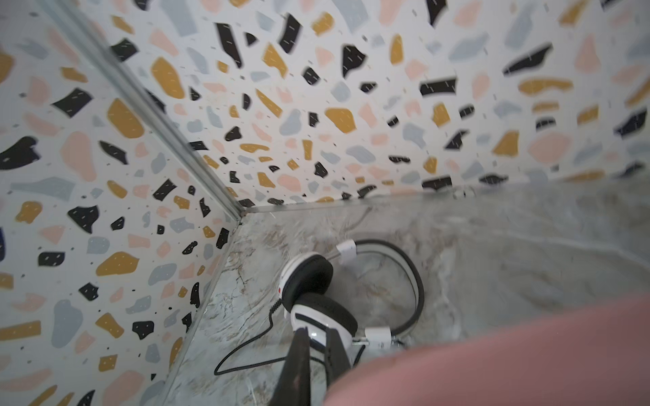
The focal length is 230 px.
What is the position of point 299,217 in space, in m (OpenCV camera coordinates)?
(-0.053, 0.010, 0.562)

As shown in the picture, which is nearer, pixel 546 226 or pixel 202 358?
pixel 546 226

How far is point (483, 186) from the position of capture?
0.468m

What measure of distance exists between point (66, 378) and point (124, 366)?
0.079 m

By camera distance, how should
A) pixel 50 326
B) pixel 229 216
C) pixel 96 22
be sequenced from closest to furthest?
1. pixel 50 326
2. pixel 96 22
3. pixel 229 216

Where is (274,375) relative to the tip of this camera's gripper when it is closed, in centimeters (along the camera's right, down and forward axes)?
(-7.4, 19.4, 27.5)

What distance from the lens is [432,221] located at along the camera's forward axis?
0.439 metres

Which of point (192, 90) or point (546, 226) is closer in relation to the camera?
point (546, 226)

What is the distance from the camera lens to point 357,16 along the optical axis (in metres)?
0.306

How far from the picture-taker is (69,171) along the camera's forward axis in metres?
0.364

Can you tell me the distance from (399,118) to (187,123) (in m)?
0.431

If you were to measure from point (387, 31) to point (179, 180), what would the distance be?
1.639ft

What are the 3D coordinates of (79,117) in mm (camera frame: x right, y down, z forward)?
(-398, -148, 375)

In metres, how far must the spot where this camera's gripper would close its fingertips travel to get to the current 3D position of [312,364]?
0.023

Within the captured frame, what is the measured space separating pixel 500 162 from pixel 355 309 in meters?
0.371

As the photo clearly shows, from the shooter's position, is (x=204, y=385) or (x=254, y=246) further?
(x=254, y=246)

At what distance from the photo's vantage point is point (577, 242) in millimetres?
342

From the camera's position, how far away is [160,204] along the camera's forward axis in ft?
1.607

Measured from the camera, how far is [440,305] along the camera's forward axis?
35.2 centimetres

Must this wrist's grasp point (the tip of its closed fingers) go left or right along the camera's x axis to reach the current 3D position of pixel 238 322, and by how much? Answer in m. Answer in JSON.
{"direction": "left", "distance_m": 0.161}

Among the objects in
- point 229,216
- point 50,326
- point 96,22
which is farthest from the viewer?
point 229,216

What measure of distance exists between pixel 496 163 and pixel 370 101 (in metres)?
0.267

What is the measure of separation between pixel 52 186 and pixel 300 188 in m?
0.426

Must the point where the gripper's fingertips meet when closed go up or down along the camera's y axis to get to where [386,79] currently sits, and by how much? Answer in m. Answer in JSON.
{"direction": "up", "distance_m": 0.248}

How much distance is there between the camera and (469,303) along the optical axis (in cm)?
34.1

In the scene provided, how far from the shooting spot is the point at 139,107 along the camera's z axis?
1.450 feet

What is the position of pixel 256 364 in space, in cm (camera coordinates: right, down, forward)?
(-10.8, 23.9, 38.5)
